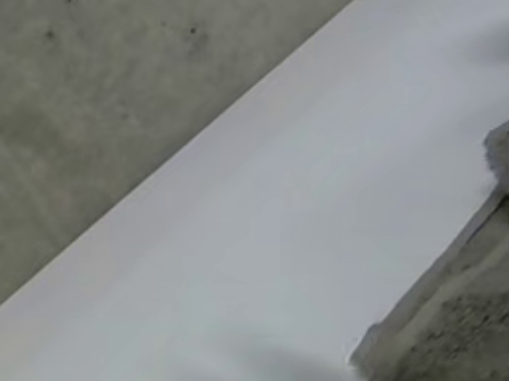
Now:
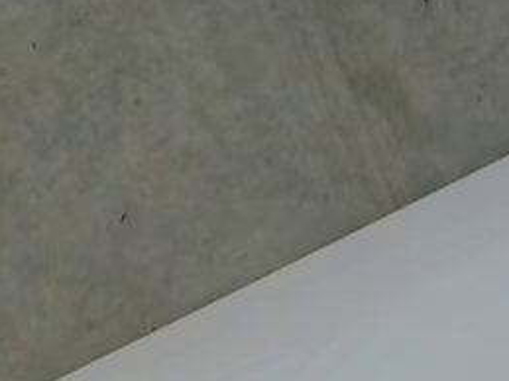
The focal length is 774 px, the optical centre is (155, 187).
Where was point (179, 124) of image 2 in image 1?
out of view
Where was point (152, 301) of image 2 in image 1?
out of view
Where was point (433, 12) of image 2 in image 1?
[60, 46]
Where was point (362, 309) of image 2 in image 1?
[36, 356]
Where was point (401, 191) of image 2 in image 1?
[74, 221]
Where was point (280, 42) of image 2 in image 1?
out of view
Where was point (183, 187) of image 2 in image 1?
out of view
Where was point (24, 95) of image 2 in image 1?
out of view
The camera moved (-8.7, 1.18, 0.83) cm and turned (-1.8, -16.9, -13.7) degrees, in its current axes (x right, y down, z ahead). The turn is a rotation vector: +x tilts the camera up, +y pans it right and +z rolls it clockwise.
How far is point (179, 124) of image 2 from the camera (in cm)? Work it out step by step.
Same point in image 1: out of view, so can't triangulate
Depth by eye: about 64.2 cm
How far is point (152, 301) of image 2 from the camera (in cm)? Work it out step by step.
Same point in image 1: out of view, so can't triangulate
Depth by eye: about 65.7 cm
